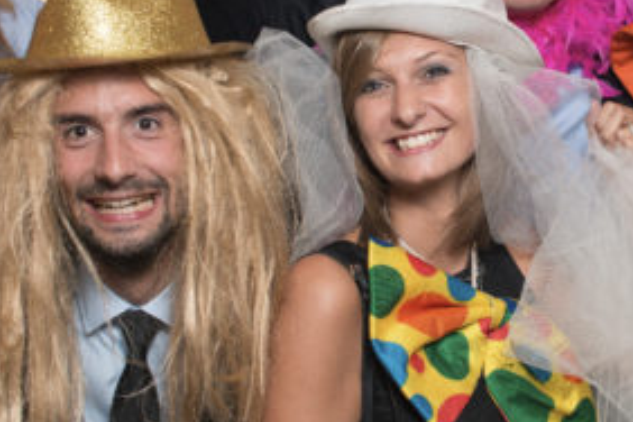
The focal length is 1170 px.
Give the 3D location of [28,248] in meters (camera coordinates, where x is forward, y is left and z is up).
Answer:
(1.63, 0.40, -0.05)

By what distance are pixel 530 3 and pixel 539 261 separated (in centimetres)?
68

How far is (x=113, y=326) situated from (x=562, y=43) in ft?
3.13

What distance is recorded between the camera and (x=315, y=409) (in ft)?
4.72

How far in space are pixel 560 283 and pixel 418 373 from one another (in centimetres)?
22

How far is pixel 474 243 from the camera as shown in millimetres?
1659

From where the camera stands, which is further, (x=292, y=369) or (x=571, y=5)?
(x=571, y=5)

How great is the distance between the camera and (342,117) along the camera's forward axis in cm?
163

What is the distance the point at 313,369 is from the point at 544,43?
91cm

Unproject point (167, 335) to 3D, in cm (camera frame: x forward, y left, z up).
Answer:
(167, 21, -18)

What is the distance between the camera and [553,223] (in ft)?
5.08

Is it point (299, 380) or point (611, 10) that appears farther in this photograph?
point (611, 10)

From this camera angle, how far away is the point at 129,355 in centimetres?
166

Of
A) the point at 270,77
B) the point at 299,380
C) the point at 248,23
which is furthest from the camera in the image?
the point at 248,23

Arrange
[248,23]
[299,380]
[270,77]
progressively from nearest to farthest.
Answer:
[299,380]
[270,77]
[248,23]

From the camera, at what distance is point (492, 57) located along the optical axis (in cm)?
163

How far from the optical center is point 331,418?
1.45m

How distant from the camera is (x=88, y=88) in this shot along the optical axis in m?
1.62

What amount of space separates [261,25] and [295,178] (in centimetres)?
45

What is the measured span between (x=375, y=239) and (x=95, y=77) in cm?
45

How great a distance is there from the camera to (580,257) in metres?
1.52

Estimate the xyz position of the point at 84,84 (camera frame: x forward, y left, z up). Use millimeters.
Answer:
(1630, 325, 178)
